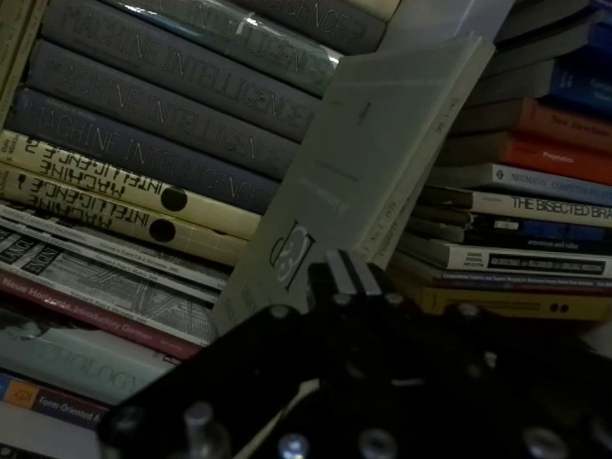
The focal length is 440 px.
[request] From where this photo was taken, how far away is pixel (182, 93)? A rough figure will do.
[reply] 36 cm
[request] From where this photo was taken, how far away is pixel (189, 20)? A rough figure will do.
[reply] 35 cm
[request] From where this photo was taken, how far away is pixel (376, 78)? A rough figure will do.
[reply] 29 cm
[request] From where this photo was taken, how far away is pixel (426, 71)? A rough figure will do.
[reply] 23 cm
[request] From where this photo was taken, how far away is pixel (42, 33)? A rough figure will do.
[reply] 33 cm
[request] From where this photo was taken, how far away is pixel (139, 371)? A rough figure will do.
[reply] 35 cm
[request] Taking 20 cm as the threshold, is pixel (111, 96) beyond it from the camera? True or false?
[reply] true
